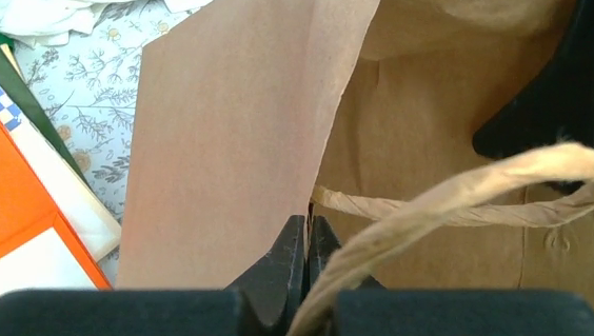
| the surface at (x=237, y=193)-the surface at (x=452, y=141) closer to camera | the surface at (x=237, y=193) |
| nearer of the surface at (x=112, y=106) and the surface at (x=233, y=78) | the surface at (x=233, y=78) |
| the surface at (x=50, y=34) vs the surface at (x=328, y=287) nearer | the surface at (x=328, y=287) |
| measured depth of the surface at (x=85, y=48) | 53.1 centimeters |
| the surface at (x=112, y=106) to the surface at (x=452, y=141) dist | 39.8 centimeters |
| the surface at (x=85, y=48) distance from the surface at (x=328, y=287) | 53.6 centimeters |
